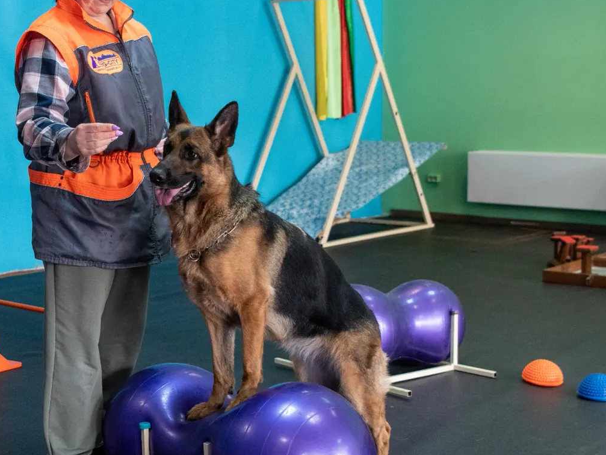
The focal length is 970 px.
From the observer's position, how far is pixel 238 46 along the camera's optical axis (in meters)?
7.71

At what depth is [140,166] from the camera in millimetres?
2569

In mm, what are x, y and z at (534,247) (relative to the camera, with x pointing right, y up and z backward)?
(1644, -142, -7179)

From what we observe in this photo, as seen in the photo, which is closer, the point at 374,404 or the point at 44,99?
the point at 44,99

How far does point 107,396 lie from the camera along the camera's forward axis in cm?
277

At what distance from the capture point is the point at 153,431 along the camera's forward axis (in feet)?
8.43

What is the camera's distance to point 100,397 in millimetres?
2679

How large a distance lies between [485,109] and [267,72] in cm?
189

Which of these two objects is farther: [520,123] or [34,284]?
[520,123]

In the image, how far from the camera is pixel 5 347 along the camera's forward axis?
445cm

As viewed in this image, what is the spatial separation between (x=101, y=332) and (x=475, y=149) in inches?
244

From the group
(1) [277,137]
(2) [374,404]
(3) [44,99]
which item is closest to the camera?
(3) [44,99]

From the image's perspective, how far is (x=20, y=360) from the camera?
13.9 ft

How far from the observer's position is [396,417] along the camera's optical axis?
351 cm

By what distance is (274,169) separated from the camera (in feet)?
26.4

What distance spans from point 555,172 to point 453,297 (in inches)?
157

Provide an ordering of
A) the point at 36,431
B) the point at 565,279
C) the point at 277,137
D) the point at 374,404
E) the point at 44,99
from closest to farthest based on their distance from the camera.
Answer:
the point at 44,99 → the point at 374,404 → the point at 36,431 → the point at 565,279 → the point at 277,137

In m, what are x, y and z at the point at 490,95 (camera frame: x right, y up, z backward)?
(1.56, 1.10, -8.36)

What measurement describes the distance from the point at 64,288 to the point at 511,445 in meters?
1.57

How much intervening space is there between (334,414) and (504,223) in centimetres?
614

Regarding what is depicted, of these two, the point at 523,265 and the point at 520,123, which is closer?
the point at 523,265

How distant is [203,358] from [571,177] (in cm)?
450

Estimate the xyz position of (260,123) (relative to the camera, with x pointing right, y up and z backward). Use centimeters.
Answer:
(-35, 84, -794)
